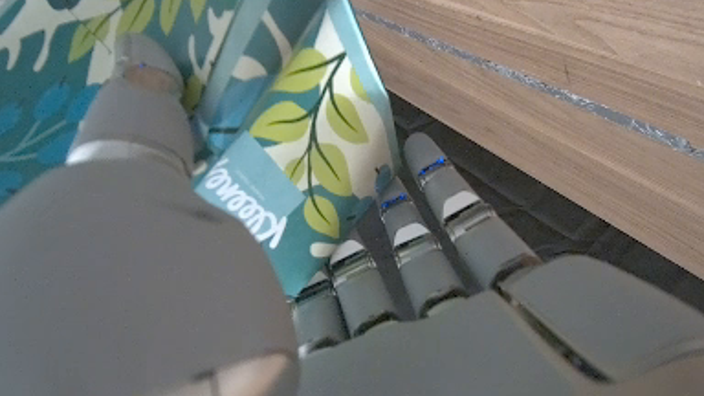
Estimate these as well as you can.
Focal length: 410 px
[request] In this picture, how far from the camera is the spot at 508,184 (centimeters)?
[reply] Around 70.9 cm
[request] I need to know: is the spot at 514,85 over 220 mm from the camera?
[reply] Yes
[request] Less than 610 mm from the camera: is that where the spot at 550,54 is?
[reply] Yes
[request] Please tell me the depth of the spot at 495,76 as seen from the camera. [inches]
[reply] Around 17.6 in
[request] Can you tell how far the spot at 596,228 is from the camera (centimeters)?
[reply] Around 59.1 cm
